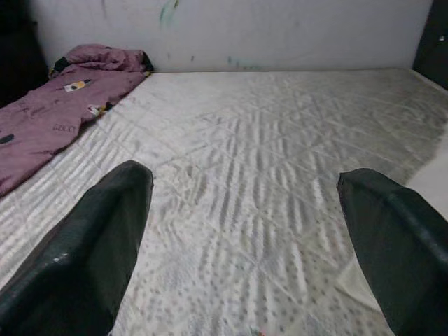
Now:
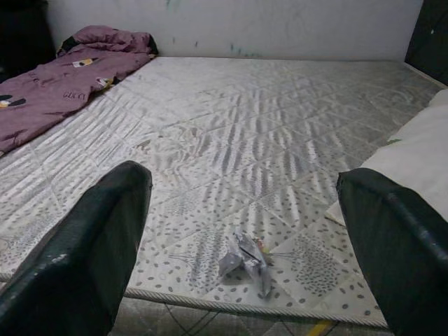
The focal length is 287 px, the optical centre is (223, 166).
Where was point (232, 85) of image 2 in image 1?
[230, 106]
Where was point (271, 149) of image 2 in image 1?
[274, 192]
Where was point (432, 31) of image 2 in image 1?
[442, 38]
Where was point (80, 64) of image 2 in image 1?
[72, 88]
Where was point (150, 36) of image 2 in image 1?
[143, 53]
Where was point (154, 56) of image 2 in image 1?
[149, 73]
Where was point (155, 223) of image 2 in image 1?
[145, 303]
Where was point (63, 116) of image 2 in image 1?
[52, 154]
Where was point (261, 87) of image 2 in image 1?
[261, 107]
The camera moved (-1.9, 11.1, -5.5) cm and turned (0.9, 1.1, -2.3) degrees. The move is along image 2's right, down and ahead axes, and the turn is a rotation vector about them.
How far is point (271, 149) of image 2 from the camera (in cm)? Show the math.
Same point in image 1: (274, 192)
Lens distortion: small
Corrected for the turn = (274, 192) rotated by (-0.9, -1.1, 2.3) degrees = (267, 198)
Disparity in y = 198 − 149 = 49 px
Pixels from centre = 198 − 166 = 32 px
Depth = (focal length × move down − pixels from centre × move ahead) / disparity = (287 × 11.1 − 32 × (-5.5)) / 49 = (3185.7 − (-176)) / 49 = 3361.7 / 49 = 68.6 cm
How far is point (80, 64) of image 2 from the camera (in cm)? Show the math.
Same point in image 1: (72, 88)
Lens distortion: small
Corrected for the turn = (72, 88) rotated by (-0.9, -1.1, 2.3) degrees = (69, 86)
Disparity in y = 86 − 64 = 22 px
Pixels from centre = 86 − 166 = -80 px
Depth = (focal length × move down − pixels from centre × move ahead) / disparity = (287 × 11.1 − (-80) × (-5.5)) / 22 = (3185.7 − 440) / 22 = 2745.7 / 22 = 124.8 cm
